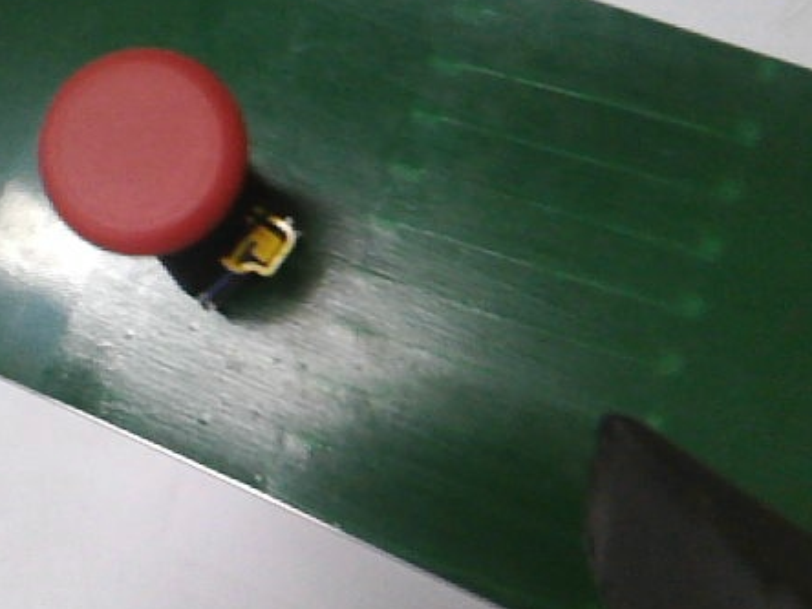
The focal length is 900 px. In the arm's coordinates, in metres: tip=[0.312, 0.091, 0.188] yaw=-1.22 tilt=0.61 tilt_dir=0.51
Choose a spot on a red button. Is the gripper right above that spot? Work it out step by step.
Red button: at (143, 141)
Where the gripper would land: (350, 481)
Error right in the picture ≈ -0.029 m
Error up in the picture ≈ 0.060 m
Picture right, in the arm's axes = (cos(yaw), sin(yaw)) = (cos(-1.22), sin(-1.22)) = (0.344, -0.939)
Picture up, in the arm's axes = (-sin(yaw), cos(yaw)) = (0.939, 0.344)
Move = error right * picture right + error up * picture up = -0.029 * (0.344, -0.939) + 0.060 * (0.939, 0.344) = (0.046, 0.048) m
Target = tip + move = (0.312, 0.091) + (0.046, 0.048) = (0.358, 0.139) m
Length of the move = sqrt(0.046^2 + 0.048^2) = 0.066 m
Lined up (within 0.02 m)? 0.066 >= 0.02, so no
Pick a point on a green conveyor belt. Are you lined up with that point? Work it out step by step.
Green conveyor belt: at (586, 209)
Where the gripper would land: (350, 481)
Error right in the picture ≈ 0.061 m
Error up in the picture ≈ 0.064 m
Picture right, in the arm's axes = (cos(yaw), sin(yaw)) = (cos(-1.22), sin(-1.22)) = (0.344, -0.939)
Picture up, in the arm's axes = (-sin(yaw), cos(yaw)) = (0.939, 0.344)
Move = error right * picture right + error up * picture up = 0.061 * (0.344, -0.939) + 0.064 * (0.939, 0.344) = (0.081, -0.035) m
Target = tip + move = (0.312, 0.091) + (0.081, -0.035) = (0.393, 0.056) m
Length of the move = sqrt(0.081^2 + (-0.035)^2) = 0.088 m
Lined up (within 0.02 m)? 0.088 >= 0.02, so no
